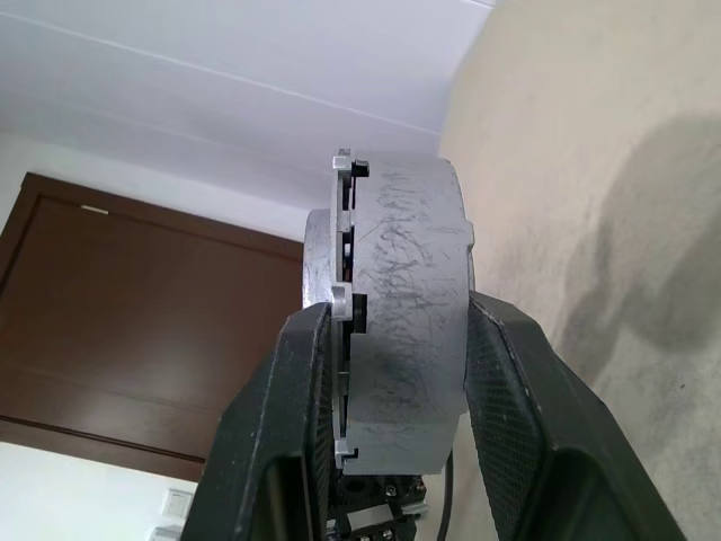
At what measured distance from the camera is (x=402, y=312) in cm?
9.3

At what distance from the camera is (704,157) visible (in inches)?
7.20

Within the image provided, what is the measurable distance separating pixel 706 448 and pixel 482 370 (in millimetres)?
120

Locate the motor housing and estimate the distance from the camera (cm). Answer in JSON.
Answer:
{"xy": [411, 293], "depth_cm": 9.4}

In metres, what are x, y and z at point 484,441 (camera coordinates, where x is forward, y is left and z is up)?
(0.082, -0.024, -0.032)

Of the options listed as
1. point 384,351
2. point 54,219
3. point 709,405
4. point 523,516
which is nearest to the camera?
point 523,516

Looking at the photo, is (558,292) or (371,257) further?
(558,292)

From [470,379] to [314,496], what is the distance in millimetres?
43

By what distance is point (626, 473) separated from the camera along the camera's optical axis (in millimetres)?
58

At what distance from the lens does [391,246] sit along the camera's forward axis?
97 millimetres

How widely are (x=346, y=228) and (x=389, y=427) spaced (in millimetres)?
46

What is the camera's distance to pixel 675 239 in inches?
7.40

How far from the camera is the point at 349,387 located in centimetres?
9.5

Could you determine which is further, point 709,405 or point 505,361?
point 709,405

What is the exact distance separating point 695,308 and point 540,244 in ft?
0.50

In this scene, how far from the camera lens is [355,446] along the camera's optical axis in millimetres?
104

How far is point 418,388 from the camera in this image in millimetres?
96

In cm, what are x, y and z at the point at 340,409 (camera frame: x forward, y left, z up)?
(9.9, 0.3, -3.1)
